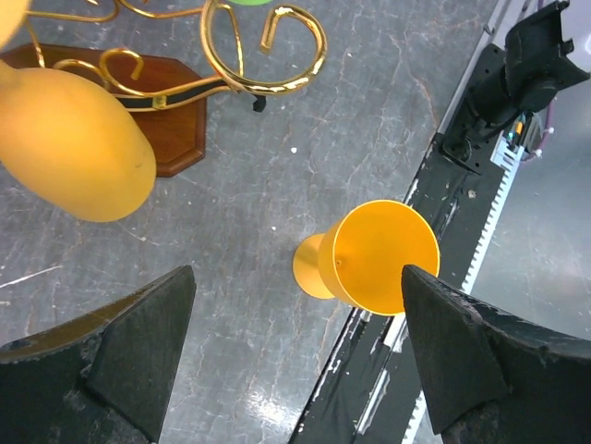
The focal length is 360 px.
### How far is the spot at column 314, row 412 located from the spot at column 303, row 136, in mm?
about 314 millimeters

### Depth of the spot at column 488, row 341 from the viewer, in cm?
about 7.8 centimeters

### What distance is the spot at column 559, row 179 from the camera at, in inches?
about 20.4 inches

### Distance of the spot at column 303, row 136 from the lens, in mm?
about 439 millimeters

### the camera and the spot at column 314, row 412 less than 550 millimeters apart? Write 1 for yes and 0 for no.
1

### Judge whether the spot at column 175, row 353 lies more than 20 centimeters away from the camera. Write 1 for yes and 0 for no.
0

